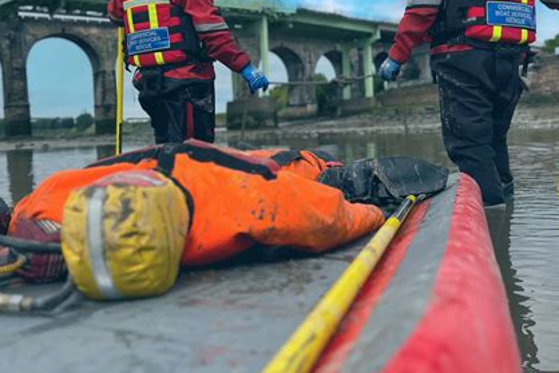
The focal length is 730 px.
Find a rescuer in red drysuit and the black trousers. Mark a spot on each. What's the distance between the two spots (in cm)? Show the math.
Rescuer in red drysuit: at (175, 31), depth ≈ 351.1 cm
Black trousers: at (480, 112), depth ≈ 326.3 cm
Offset across the image ≈ 146.3 cm
Depth offset = 351.1 − 326.3 = 24.8 cm
Straight-line distance = √(offset across the image² + depth offset²) = √(146.3² + 24.8²) = 148.4 cm
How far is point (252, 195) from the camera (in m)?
1.94
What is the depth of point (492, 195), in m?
3.42
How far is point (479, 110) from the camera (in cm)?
326.6
